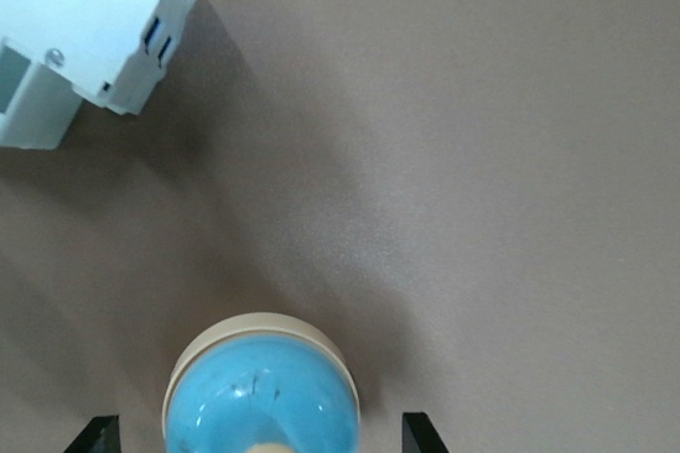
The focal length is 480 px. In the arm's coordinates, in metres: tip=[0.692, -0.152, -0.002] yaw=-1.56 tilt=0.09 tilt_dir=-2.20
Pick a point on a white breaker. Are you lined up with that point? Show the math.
White breaker: pixel (10, 36)
Going straight down, the gripper lands at: (261, 422)
Offset right in the picture ≈ -0.055 m
Offset up in the picture ≈ 0.116 m
Picture right, in the arm's axes = (cos(yaw), sin(yaw)) = (cos(-1.56), sin(-1.56)) = (0.011, -1.000)
Picture up, in the arm's axes = (-sin(yaw), cos(yaw)) = (1.000, 0.011)
Move = offset right × picture right + offset up × picture up = -0.055 × (0.011, -1.000) + 0.116 × (1.000, 0.011) = (0.115, 0.056) m
Target = tip + move = (0.692, -0.152) + (0.115, 0.056) = (0.807, -0.096) m
Length of the move = √(0.115² + 0.056²) = 0.128 m
Lined up (within 0.02 m)? 0.128 ≥ 0.02, so no
